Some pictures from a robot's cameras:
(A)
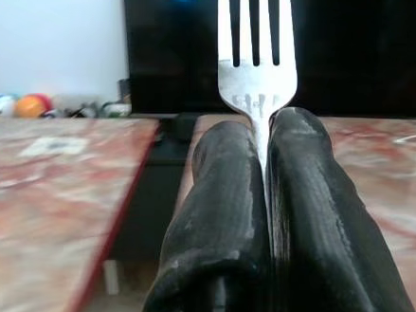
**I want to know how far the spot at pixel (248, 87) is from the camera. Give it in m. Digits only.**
0.111

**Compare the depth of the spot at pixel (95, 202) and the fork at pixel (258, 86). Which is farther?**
spot at pixel (95, 202)

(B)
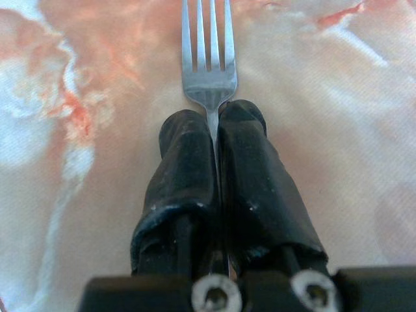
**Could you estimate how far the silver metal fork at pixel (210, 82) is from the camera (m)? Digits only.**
0.117

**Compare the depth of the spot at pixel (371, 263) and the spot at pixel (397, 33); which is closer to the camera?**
spot at pixel (371, 263)

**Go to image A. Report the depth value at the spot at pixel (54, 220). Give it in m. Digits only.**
0.465

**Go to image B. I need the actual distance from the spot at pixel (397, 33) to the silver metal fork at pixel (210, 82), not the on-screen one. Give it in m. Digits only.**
0.089

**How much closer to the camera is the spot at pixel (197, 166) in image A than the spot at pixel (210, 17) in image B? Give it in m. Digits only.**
0.041

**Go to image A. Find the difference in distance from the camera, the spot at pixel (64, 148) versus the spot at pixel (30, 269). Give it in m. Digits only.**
0.332

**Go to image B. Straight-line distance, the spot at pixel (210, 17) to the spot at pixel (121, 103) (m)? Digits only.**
0.062

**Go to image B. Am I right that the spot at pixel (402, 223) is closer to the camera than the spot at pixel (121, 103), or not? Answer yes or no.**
yes

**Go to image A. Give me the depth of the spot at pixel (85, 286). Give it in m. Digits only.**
0.356

